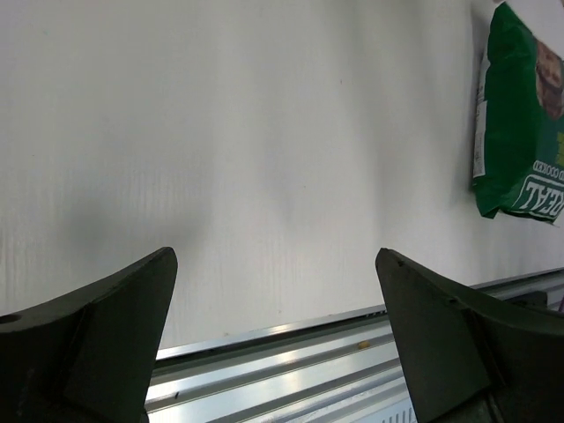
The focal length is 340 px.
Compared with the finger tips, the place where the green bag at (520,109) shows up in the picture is higher.
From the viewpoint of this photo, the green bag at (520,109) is 15.3 inches away.
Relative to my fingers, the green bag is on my right.
